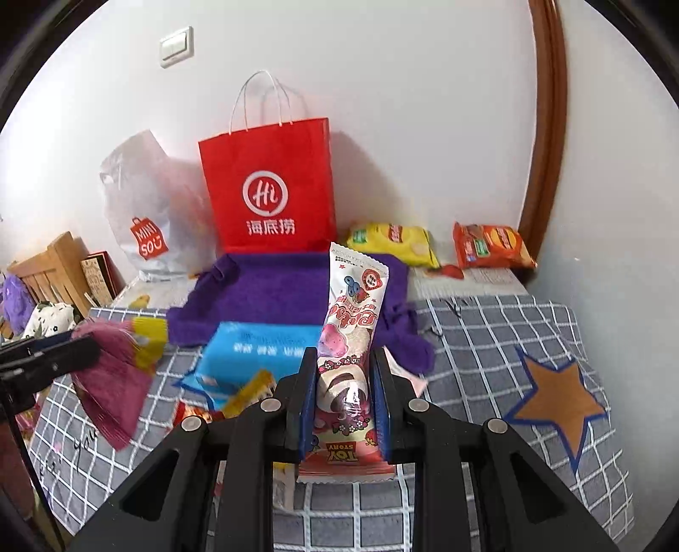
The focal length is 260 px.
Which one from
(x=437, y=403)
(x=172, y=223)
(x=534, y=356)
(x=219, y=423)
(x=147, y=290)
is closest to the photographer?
(x=219, y=423)

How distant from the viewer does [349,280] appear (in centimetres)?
13.0

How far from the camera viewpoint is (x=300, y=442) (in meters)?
0.067

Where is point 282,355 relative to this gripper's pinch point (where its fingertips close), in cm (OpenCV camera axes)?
(-6.4, 3.0, 12.4)

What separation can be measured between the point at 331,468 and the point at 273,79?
1.869 ft

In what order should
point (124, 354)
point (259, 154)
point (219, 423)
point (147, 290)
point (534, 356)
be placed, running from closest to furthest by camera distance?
point (219, 423), point (124, 354), point (534, 356), point (259, 154), point (147, 290)

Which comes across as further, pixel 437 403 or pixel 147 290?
pixel 147 290

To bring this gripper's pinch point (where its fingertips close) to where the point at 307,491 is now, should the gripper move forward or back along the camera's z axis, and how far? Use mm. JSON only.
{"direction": "forward", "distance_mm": 55}

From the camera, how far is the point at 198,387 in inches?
10.93

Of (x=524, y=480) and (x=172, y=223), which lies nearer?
(x=524, y=480)

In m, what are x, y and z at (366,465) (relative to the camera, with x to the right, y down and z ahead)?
(0.009, 0.069, 0.085)

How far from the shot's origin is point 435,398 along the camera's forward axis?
0.868ft

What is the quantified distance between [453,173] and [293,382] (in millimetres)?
544

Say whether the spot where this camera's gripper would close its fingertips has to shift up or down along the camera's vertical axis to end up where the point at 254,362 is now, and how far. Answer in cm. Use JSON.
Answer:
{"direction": "down", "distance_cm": 3.8}

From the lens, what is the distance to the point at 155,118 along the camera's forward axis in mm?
387

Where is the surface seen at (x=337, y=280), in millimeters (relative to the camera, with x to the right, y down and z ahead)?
(-3, -4, 130)

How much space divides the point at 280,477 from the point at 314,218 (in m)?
0.387

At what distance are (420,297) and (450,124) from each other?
14.02 inches

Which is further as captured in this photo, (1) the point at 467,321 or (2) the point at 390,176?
(2) the point at 390,176

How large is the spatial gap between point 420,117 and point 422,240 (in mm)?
253

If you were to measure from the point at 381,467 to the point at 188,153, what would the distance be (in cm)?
64.1

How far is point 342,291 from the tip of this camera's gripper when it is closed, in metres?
0.035

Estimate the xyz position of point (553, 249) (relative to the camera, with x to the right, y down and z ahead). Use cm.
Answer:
(47.6, -9.0, 45.4)

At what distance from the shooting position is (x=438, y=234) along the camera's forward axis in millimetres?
571

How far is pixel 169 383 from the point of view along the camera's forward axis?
27.9 centimetres

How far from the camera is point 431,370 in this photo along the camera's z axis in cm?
29.7

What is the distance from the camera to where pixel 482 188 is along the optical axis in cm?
49.8
